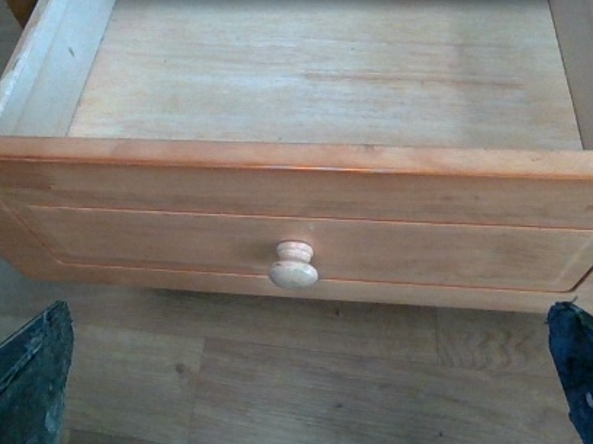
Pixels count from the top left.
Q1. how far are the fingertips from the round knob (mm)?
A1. Approx. 181 millimetres.

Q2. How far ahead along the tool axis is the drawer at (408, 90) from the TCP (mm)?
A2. Approx. 295 millimetres.

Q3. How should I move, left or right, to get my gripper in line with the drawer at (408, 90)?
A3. Right.

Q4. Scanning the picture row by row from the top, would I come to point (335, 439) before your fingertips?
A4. No.

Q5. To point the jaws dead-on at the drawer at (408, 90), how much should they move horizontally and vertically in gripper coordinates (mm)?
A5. Right: 96 millimetres, down: 70 millimetres.

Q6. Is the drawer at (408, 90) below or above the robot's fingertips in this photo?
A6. Above.

